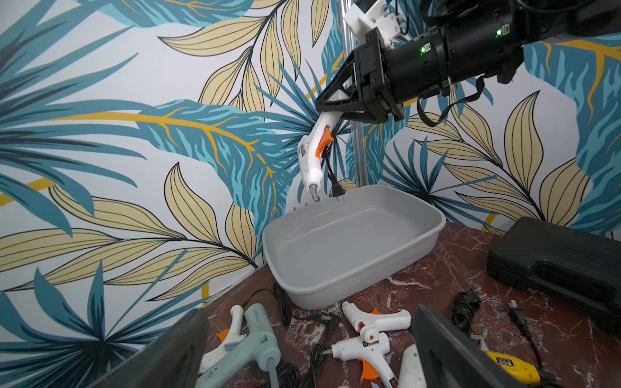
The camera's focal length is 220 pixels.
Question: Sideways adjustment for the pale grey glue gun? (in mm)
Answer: Around 93 millimeters left.

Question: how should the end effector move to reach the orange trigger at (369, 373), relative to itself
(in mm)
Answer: It's 100 millimeters right, 330 millimeters down and 134 millimeters forward.

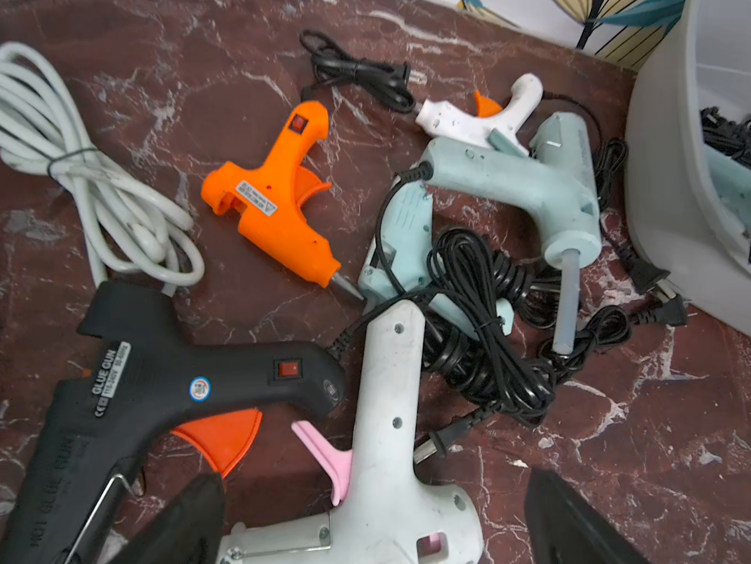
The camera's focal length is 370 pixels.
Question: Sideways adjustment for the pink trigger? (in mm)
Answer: Around 23 millimeters left.

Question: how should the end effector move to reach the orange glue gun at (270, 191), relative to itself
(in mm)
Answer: It's 70 millimeters left, 23 millimeters up and 185 millimeters forward.

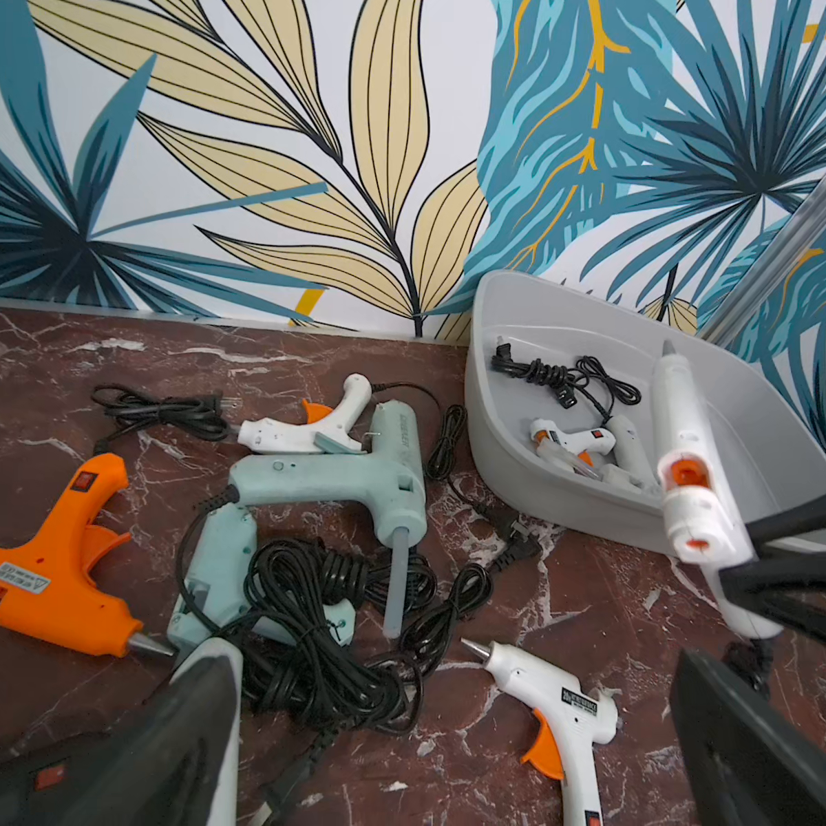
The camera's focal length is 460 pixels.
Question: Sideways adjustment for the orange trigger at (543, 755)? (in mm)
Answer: Around 62 millimeters right.

